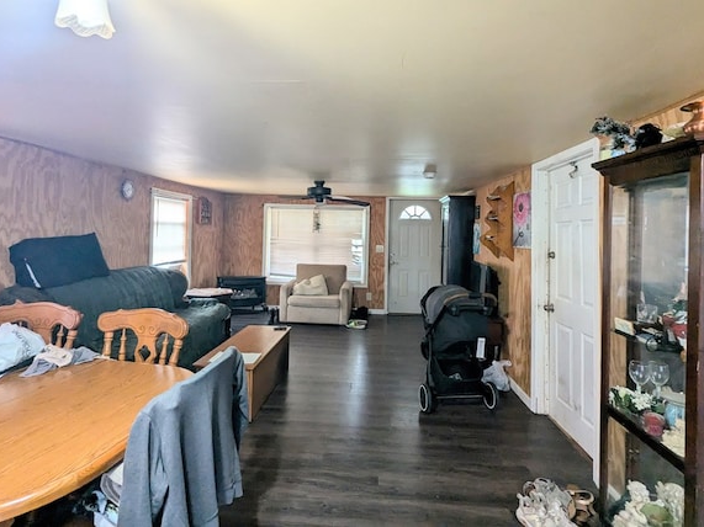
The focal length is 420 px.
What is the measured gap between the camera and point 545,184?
11.2 ft

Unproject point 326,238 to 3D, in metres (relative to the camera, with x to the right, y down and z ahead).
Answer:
(-0.49, -0.47, 7.84)

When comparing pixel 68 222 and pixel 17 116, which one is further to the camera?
pixel 68 222

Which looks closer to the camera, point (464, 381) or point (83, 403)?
point (83, 403)

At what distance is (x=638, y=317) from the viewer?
6.13 ft

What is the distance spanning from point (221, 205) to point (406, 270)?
11.8ft

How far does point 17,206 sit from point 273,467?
9.31ft

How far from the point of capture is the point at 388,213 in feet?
25.2

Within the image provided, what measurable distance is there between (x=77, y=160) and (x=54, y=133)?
46.8 inches

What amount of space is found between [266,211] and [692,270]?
23.1 feet

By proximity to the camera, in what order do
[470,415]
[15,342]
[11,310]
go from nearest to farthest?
[15,342] < [11,310] < [470,415]

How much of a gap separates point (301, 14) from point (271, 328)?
356 centimetres

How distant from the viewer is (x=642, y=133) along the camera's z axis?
168 cm

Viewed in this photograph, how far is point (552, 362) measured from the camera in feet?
11.1

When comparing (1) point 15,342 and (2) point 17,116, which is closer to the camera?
(1) point 15,342

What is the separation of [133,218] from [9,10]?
4.06 m

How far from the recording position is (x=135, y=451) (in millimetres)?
1071

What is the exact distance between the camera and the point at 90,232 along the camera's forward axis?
418 cm

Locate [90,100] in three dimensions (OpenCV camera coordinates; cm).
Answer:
(-130, -81, 207)

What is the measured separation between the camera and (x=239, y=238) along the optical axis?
25.7 ft

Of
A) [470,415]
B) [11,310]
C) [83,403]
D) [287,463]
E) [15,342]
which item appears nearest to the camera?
[83,403]

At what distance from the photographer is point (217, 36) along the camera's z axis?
1.34 meters

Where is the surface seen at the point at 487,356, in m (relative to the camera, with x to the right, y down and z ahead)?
(1.28, 0.88, 3.96)
